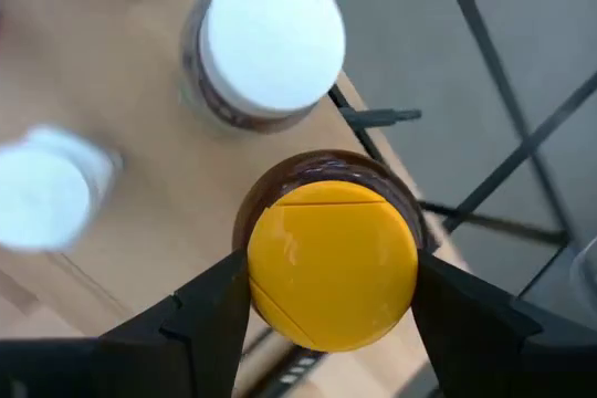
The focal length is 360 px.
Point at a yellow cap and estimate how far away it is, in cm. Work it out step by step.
Location: (332, 249)
Endpoints: (332, 181), (332, 351)
Size in the image = 351 - 181 = 170 px
Physical size ≈ 4.7 cm
Distance = focal length × physical size / size in the image = 360 × 4.7 / 170 = 10.0 cm
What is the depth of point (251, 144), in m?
0.24
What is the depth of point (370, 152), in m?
0.30
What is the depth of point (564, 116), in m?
1.65
